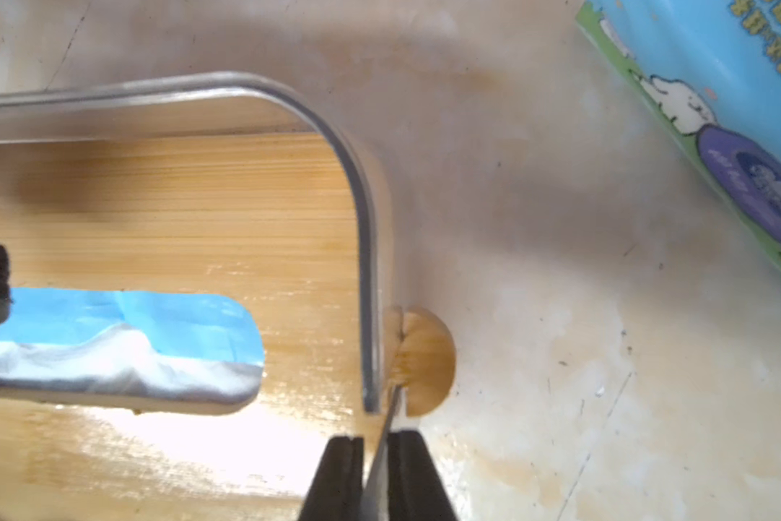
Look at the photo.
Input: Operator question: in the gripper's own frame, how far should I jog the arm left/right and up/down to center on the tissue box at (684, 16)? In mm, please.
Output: It's 76 millimetres right and 71 millimetres up.
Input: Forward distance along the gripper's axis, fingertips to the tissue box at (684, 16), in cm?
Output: Around 6.2 centimetres to go.
